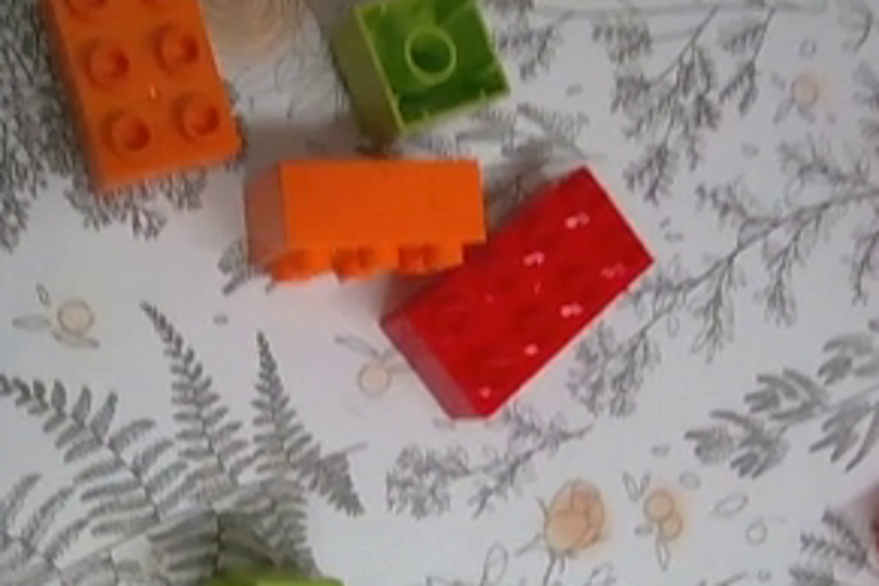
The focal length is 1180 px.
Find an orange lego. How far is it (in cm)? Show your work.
Pixel: (125, 19)
Edges: (67, 89), (208, 45)
Apparent span = √((208 − 67)² + (89 − 45)²) = 148 px
Actual span ≈ 3.2 cm
Distance = focal length × actual span / apparent span = 1180 × 3.2 / 148 = 25.5 cm
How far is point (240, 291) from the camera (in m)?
0.281
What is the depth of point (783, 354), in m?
0.333
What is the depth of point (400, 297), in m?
0.294
